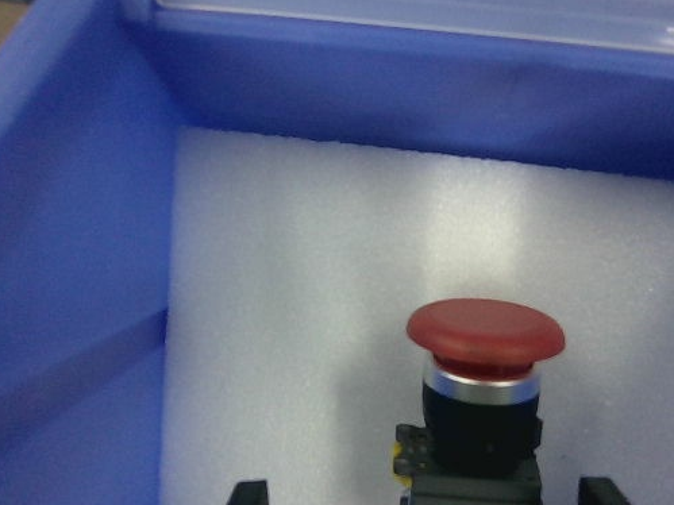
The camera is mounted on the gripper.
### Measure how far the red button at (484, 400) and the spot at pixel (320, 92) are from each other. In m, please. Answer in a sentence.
From the red button at (484, 400) to the spot at pixel (320, 92) it is 0.084 meters.

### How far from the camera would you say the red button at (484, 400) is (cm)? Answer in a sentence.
The z-distance from the camera to the red button at (484, 400) is 14.4 centimeters.

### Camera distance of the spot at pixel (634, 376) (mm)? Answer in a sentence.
Seen from the camera, the spot at pixel (634, 376) lies at a depth of 172 millimeters.

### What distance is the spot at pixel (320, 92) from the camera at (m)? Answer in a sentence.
Measured from the camera, the spot at pixel (320, 92) is 0.156 meters away.

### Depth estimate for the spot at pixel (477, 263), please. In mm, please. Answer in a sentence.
Relative to the camera, the spot at pixel (477, 263) sits at a depth of 175 millimeters.

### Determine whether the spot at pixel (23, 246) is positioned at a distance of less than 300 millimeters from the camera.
yep

